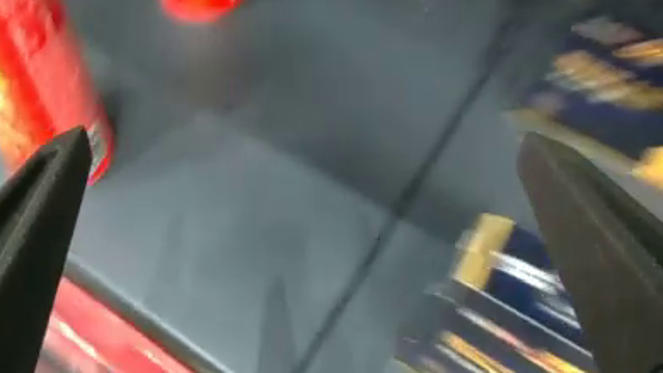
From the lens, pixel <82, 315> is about 309 mm away.
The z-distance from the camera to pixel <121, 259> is 321 mm.
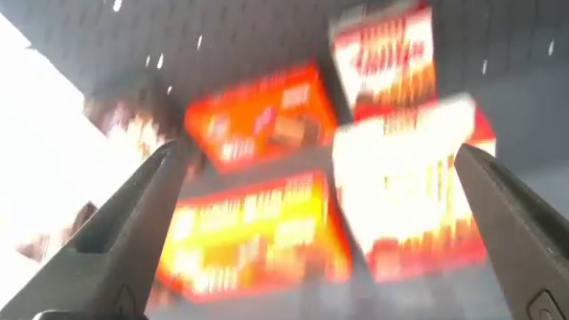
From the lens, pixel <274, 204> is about 277 mm away.
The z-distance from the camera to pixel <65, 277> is 65 mm.
